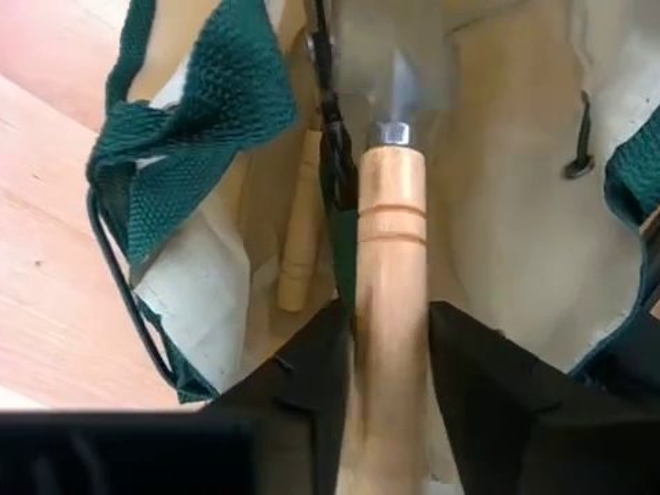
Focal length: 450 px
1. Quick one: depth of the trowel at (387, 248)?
0.098 m.
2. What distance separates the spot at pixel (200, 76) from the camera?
0.093 m.
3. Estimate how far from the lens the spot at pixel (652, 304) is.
0.256 m.
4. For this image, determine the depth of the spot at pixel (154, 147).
0.096 m.
